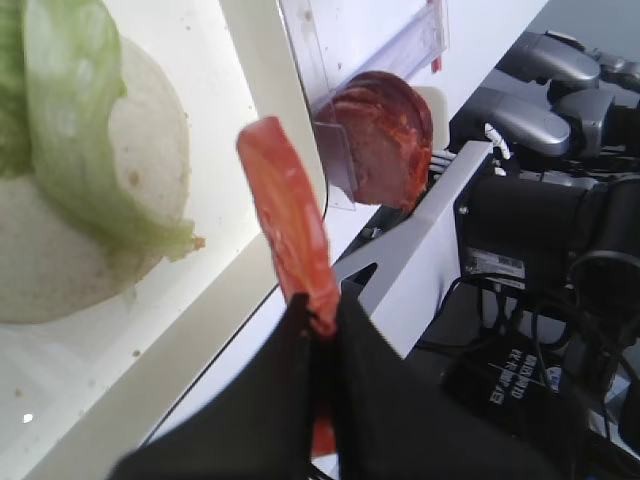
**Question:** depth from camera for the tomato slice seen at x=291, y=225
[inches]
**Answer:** Approximately 4.2 inches.

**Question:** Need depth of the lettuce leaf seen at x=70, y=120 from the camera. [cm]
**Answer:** It's about 13.5 centimetres away.

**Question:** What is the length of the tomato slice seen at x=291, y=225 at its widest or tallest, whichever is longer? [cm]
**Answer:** It's about 5.1 centimetres long.

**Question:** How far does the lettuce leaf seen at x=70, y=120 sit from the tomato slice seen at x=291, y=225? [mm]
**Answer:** roughly 74 millimetres

